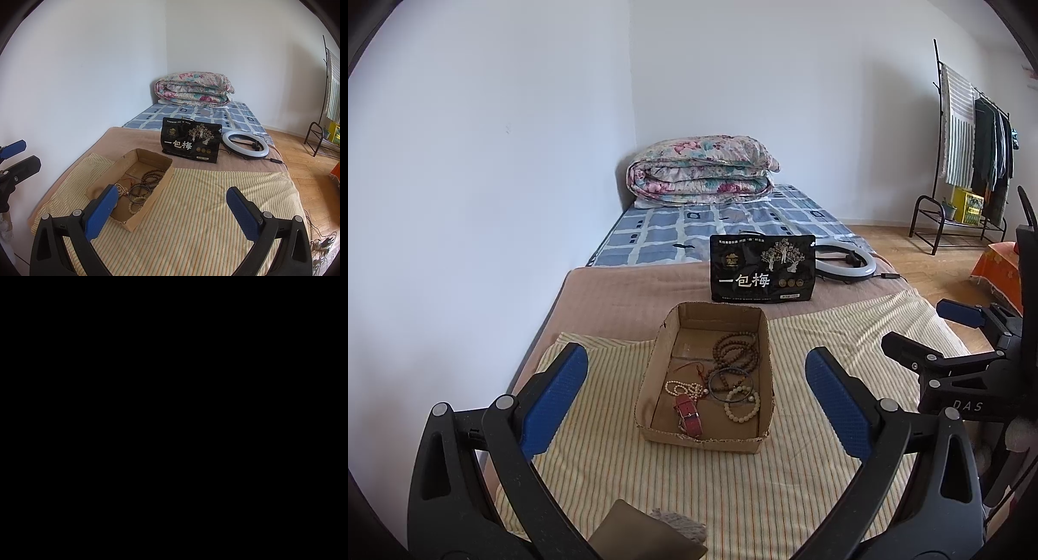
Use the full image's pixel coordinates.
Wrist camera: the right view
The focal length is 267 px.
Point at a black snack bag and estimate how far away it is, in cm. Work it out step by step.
Pixel: (761, 269)
Edges: (762, 235), (762, 304)
Span in the image = 304 - 235 = 69 px
Real span ≈ 15.2 cm
Distance = focal length × real span / span in the image = 267 × 15.2 / 69 = 58.8 cm
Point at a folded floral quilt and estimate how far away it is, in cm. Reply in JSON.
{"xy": [701, 170], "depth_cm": 120.5}
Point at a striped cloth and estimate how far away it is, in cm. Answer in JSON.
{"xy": [736, 494], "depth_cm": 24.3}
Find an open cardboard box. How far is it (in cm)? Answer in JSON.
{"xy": [649, 382], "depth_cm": 35.8}
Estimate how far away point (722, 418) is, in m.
0.342
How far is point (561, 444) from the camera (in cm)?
29.8
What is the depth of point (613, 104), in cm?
104.9
